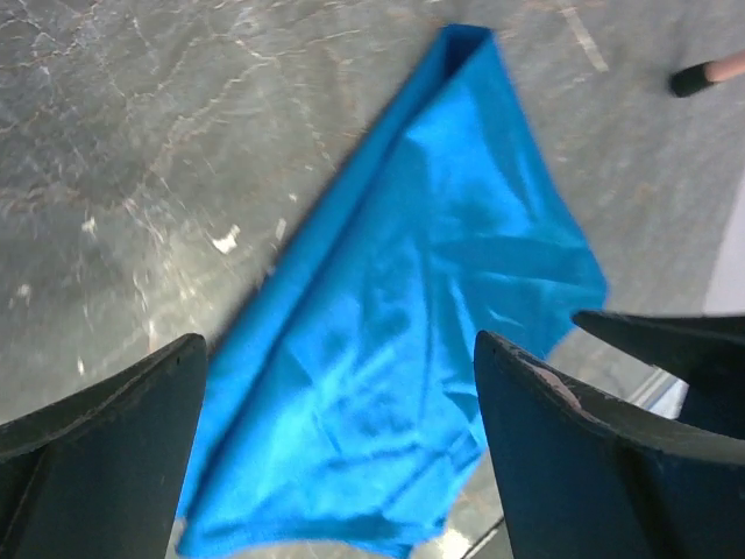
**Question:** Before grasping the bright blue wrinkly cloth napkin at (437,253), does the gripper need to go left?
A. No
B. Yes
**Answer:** A. No

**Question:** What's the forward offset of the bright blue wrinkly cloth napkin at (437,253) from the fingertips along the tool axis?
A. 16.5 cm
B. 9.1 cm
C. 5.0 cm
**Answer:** B. 9.1 cm

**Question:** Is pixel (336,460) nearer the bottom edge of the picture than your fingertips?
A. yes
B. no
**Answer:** A. yes

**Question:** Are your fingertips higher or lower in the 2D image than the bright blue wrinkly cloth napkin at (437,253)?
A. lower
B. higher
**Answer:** A. lower

